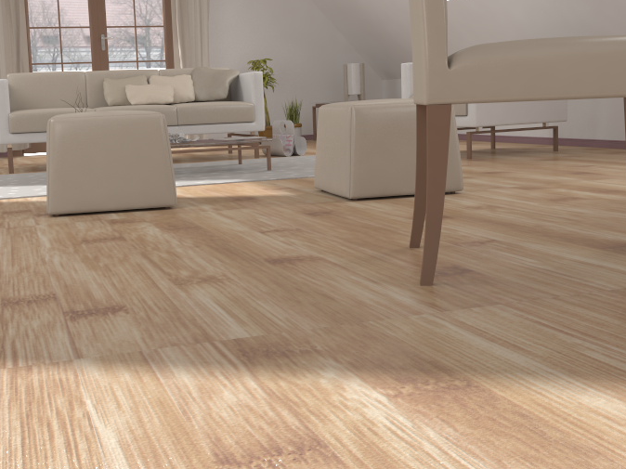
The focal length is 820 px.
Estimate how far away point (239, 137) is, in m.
5.088
